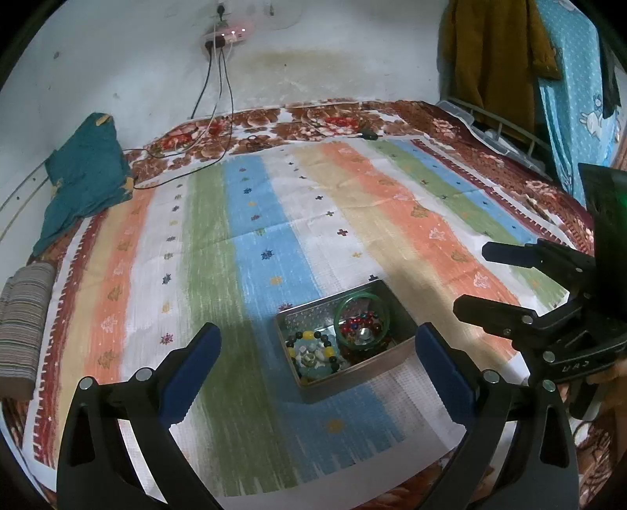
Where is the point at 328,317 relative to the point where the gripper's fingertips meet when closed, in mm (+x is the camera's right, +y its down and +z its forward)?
(13, 39, 167)

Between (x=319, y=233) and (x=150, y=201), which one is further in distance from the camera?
(x=150, y=201)

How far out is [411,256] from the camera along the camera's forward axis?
404 mm

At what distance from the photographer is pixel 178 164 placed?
0.683 metres

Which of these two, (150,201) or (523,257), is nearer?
(523,257)

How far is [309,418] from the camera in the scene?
223 mm

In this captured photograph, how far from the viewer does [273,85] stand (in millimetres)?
826

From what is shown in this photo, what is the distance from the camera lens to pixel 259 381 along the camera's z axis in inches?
10.02

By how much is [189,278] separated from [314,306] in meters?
0.231

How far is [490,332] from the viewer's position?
4.13 inches

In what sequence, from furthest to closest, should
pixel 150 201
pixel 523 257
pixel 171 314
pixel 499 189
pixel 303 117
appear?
pixel 303 117, pixel 499 189, pixel 150 201, pixel 171 314, pixel 523 257

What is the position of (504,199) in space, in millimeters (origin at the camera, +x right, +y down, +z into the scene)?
(589, -190, 573)

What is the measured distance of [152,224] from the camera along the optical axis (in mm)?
467

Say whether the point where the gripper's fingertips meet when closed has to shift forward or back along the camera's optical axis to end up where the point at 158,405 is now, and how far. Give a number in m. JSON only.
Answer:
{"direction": "back", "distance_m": 0.076}

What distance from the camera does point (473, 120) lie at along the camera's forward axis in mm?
914

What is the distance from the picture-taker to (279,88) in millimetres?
844

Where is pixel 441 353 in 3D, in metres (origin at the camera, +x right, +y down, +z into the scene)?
(0.050, 0.038, 0.082)

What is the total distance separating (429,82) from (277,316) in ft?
4.750

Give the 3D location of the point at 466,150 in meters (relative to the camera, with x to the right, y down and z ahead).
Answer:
(0.653, -0.477, 0.834)

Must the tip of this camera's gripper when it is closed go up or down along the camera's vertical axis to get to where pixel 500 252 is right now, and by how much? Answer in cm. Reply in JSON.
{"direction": "up", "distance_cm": 4.1}

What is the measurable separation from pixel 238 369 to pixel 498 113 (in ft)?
4.548

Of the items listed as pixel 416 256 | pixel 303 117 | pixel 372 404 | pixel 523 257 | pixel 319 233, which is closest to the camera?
pixel 523 257

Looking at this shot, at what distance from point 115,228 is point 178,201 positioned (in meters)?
0.198

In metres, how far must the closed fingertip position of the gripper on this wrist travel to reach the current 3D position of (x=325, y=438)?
0.173

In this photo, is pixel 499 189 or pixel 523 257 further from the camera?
pixel 499 189

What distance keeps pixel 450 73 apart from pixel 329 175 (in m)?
1.129

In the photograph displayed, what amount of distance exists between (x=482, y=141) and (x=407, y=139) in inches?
18.53
